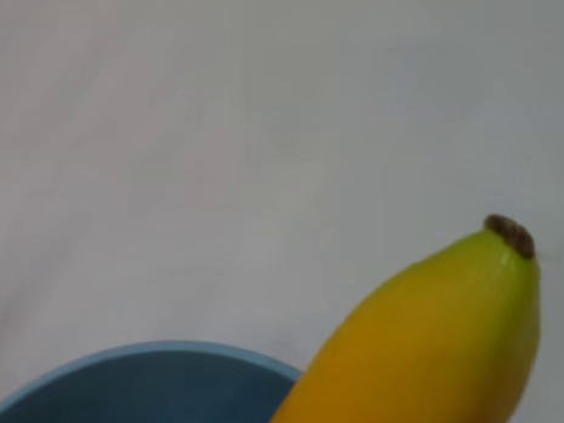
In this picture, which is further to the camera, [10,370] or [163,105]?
[163,105]

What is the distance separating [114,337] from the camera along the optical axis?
0.303m

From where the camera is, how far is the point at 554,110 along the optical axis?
31.4 centimetres

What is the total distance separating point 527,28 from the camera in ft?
1.118

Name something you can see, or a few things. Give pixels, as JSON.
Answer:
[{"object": "banana", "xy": [408, 374]}]

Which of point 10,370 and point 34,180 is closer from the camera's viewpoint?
point 10,370

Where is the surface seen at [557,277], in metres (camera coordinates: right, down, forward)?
(0.103, 0.025, 0.276)

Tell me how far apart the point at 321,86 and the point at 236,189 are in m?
0.066

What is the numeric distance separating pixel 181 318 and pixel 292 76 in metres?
0.131

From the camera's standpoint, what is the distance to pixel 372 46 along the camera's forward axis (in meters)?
0.355

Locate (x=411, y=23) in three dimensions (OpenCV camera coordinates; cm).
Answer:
(6.2, -9.0, 35.7)

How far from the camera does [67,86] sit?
38.9 centimetres

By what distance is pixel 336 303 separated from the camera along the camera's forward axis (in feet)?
0.949

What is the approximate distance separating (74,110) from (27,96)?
33 mm

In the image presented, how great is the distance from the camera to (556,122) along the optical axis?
31.1cm

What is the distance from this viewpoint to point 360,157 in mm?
324

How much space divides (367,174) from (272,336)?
83 mm
